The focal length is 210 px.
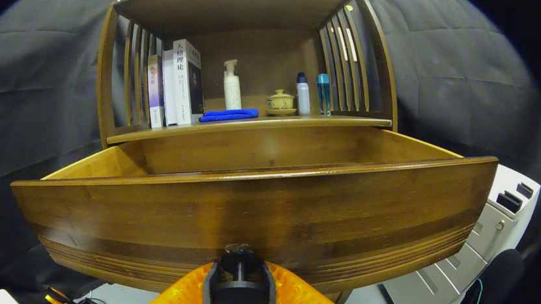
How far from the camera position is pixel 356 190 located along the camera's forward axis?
13.2cm

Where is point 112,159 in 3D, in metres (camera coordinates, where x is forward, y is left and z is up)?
(0.295, 0.269, -0.006)

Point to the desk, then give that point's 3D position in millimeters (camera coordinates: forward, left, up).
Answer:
[324,122], at (341, -90, 56)

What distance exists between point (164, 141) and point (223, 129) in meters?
0.175

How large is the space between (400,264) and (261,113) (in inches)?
23.98

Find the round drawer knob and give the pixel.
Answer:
[238, 273]

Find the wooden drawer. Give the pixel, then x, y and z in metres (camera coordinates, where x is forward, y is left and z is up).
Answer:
(253, 208), at (0.129, 0.010, -0.041)

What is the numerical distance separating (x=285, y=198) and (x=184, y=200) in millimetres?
64

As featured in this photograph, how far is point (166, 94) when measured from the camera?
484 mm

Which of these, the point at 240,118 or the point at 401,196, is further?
the point at 240,118

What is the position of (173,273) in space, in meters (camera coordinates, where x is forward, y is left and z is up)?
(0.137, 0.079, -0.116)

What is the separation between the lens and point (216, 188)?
0.124 metres

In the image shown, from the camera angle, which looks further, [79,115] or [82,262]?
[79,115]

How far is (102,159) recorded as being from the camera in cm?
26.9

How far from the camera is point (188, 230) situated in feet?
0.429

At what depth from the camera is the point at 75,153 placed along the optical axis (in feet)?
2.165

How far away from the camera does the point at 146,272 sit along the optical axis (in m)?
0.134

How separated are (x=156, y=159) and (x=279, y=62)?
1.669ft

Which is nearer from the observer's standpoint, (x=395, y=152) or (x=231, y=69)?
(x=395, y=152)

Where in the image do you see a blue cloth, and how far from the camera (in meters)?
(229, 114), 0.522 meters

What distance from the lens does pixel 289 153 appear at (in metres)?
0.453
